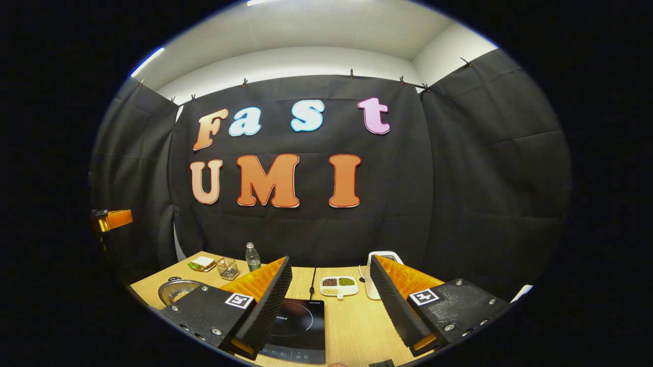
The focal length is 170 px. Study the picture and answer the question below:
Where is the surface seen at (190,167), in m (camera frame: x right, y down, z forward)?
(-0.911, -0.149, 0.800)

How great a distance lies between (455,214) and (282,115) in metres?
1.145

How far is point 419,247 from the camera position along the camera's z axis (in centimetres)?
82.4

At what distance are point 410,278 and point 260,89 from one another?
120.5 centimetres

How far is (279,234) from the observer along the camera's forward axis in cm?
82.8

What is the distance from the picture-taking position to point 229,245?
821mm

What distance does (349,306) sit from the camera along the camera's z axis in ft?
1.407

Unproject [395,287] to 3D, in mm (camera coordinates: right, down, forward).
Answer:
(44, 74, 81)

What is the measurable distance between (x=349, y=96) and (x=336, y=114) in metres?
0.172

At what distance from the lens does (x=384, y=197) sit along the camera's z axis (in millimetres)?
828

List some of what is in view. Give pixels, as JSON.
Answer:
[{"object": "table", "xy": [351, 326]}, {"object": "black cooktop", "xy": [296, 326]}]

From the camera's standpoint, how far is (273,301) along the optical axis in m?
0.083

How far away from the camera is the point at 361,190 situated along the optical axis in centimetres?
82.8

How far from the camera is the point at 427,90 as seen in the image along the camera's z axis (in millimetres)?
811

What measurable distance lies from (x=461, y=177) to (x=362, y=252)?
0.720 meters
